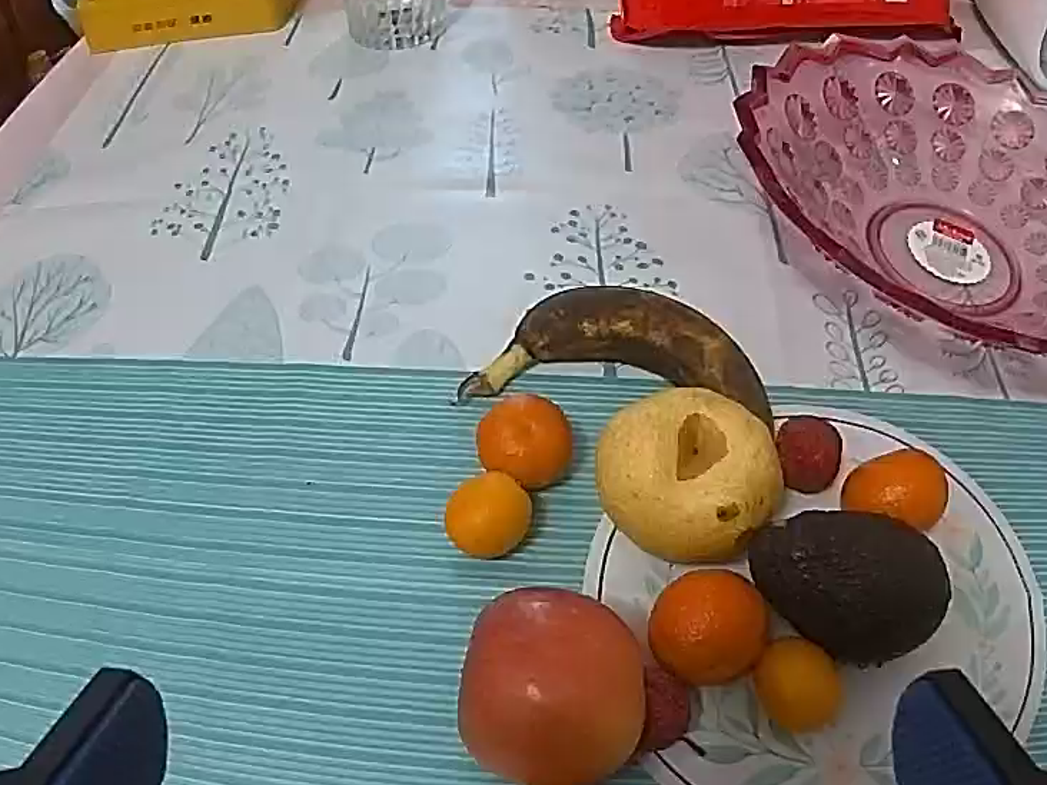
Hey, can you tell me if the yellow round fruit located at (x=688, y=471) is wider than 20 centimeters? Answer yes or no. no
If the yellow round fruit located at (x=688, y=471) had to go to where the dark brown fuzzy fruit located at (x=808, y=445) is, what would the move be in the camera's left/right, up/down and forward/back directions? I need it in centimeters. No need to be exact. right by 6; up by 1; forward by 3
